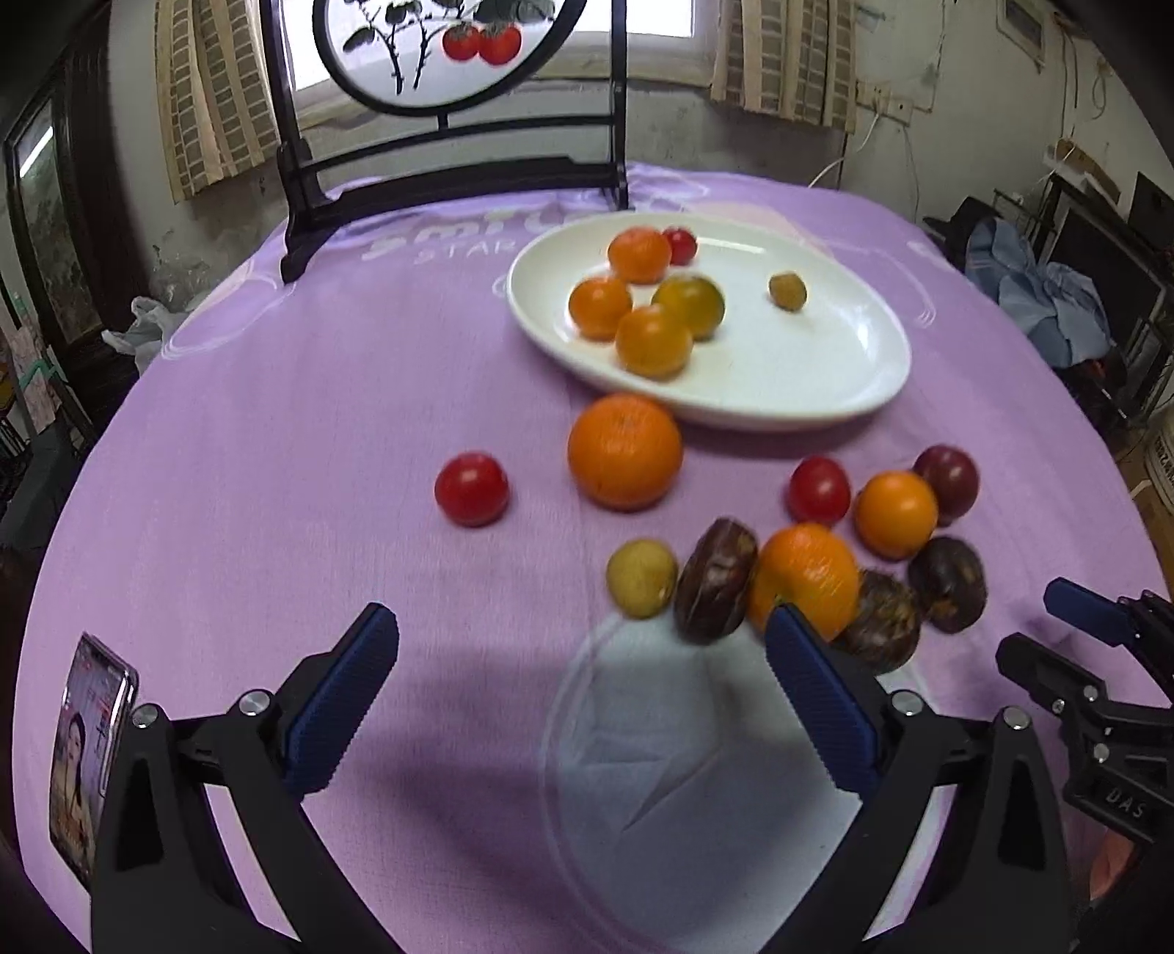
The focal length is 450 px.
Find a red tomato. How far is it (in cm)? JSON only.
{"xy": [470, 488], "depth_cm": 16.8}
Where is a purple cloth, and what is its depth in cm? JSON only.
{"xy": [254, 494], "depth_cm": 19.2}
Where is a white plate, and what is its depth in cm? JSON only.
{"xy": [772, 369], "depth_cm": 23.6}
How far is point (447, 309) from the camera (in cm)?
28.5
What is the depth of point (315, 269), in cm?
35.9
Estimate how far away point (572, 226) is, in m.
0.300
